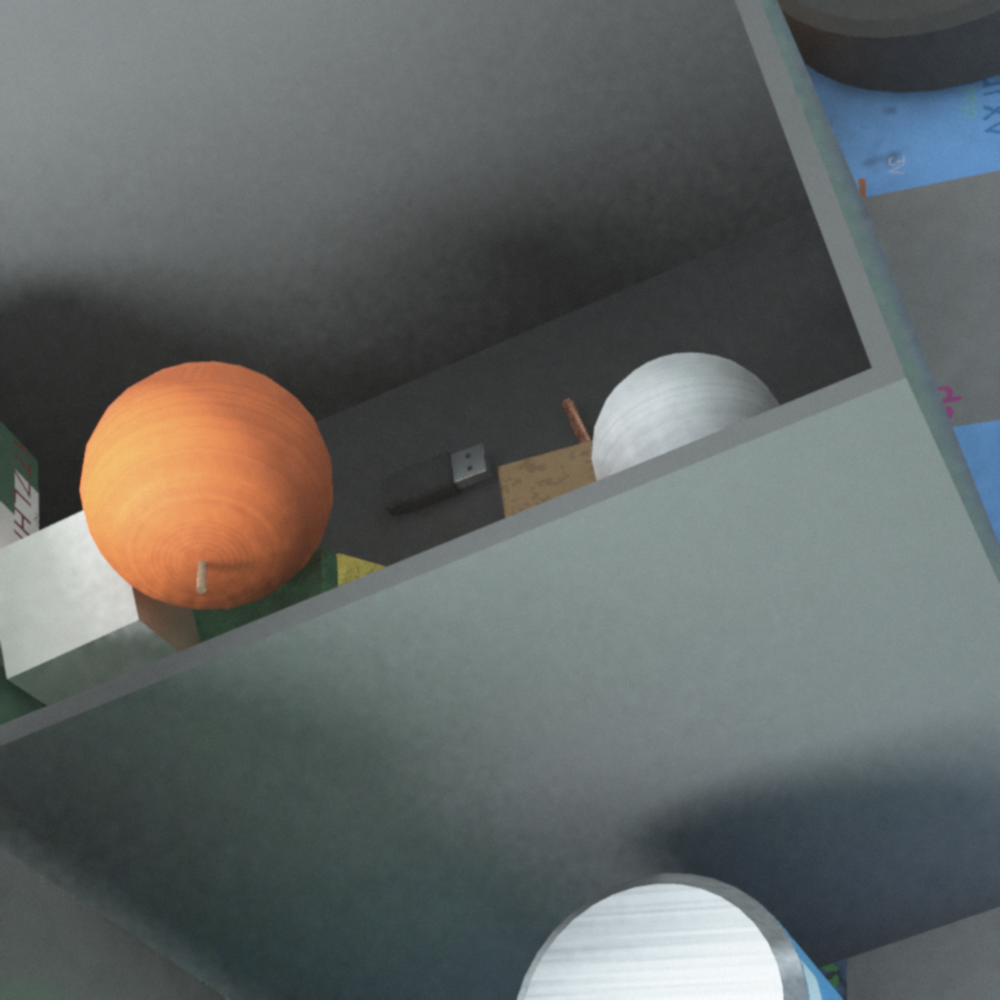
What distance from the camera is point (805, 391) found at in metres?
0.640

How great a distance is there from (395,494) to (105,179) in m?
0.140

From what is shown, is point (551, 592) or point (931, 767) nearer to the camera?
point (551, 592)

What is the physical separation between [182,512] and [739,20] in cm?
23.0

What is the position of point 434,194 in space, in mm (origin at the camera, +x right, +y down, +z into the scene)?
(-21, -98, 648)

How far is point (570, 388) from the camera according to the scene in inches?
26.84

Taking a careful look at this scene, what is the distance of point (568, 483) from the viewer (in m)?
0.617

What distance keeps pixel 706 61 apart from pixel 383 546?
0.191 m

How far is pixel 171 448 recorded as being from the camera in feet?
1.741

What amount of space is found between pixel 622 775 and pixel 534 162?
26.1cm

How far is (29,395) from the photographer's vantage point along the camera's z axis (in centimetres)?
69.0

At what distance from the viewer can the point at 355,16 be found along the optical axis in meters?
0.590

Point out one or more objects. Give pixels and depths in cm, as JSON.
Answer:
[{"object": "block", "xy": [78, 615], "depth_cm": 57.2}]

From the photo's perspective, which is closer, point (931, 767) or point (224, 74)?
point (931, 767)

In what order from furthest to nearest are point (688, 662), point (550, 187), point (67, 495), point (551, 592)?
point (67, 495) → point (550, 187) → point (688, 662) → point (551, 592)

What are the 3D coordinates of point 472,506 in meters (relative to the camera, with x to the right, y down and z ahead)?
(-0.009, 0.002, 0.672)

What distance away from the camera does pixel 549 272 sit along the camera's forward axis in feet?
2.243

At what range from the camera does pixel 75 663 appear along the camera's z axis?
1.883 ft
